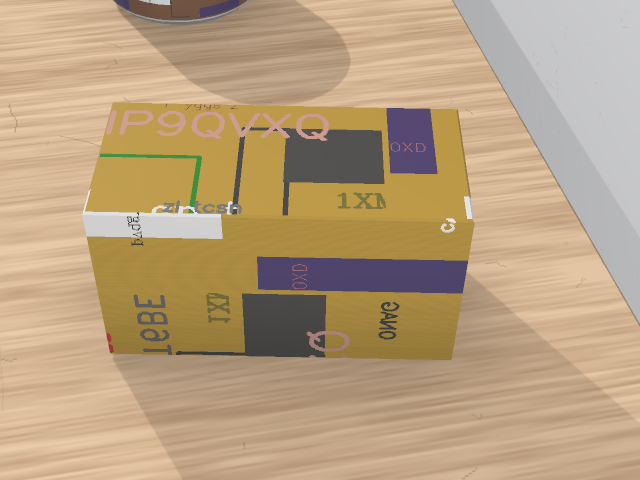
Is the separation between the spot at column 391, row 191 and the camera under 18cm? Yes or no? No.
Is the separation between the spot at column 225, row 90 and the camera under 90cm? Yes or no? Yes.
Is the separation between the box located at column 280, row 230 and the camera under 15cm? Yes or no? No.
